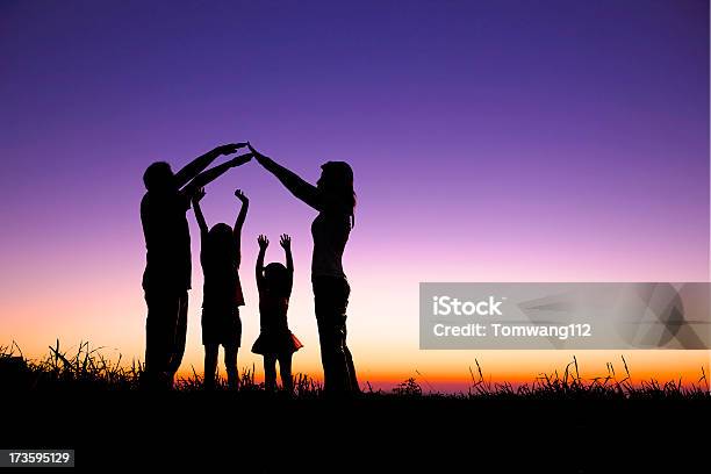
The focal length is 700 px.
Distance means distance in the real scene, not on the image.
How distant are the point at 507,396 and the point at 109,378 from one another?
4869 mm

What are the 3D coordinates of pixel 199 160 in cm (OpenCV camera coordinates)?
(-183, -89, 814)

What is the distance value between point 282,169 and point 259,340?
370cm

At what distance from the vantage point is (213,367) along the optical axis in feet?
30.9

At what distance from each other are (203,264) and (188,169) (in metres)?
2.05

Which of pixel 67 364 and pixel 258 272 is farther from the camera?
pixel 258 272

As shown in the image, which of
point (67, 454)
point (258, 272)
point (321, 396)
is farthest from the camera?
point (258, 272)

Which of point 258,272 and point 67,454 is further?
point 258,272

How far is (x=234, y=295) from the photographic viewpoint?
986 centimetres

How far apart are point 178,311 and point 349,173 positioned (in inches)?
97.4

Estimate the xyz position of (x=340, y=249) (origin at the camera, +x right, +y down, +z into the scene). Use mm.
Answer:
(-157, 132, 7555)

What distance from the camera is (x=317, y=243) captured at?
7.43m

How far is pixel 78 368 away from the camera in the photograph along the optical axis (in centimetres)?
867

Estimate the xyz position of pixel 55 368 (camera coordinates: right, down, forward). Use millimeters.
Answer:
(-3639, 1598, 8445)

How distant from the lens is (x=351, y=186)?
7.68m

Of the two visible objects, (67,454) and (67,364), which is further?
(67,364)

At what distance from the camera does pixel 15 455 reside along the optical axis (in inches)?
205

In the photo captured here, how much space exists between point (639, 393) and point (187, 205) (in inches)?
227

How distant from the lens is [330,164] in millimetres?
7672

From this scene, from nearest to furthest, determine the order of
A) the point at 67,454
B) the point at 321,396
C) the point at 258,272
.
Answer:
the point at 67,454 → the point at 321,396 → the point at 258,272

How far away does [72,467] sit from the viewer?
4.93m

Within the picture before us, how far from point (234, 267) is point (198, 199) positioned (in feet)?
3.90

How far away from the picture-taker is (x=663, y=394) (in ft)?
27.4
